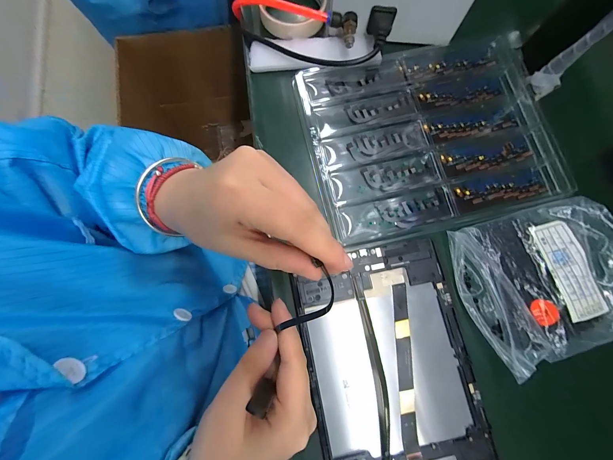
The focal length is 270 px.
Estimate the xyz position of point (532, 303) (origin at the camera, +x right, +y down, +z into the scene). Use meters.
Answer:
(0.231, 0.075, 0.277)

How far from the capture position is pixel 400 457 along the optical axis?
0.24 m

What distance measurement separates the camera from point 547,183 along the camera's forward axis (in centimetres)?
31.3

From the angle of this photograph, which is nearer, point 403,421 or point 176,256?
point 403,421

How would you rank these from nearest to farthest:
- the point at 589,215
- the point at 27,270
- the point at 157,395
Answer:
the point at 27,270 < the point at 157,395 < the point at 589,215

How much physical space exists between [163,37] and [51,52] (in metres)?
1.35

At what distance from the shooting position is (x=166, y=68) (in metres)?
0.57

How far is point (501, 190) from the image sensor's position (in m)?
0.31

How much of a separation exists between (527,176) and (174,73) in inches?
25.66

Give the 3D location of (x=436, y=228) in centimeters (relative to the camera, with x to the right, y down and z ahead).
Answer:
(13.9, -0.1, 29.0)

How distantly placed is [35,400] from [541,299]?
0.42 m

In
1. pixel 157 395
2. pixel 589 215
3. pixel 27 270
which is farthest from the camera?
pixel 589 215

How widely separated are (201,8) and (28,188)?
0.56m

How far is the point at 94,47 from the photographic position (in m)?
1.37

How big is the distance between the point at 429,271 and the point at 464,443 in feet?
0.50

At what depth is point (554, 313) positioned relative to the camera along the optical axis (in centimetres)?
27.0

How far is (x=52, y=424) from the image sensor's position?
0.534ft

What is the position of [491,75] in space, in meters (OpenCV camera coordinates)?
(0.229, -0.191, 0.336)

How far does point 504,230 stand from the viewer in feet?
0.95

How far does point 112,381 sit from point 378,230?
26.0 centimetres

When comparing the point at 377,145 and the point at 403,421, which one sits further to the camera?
the point at 377,145

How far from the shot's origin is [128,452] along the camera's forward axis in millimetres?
193

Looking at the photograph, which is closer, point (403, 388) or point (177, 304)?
point (403, 388)
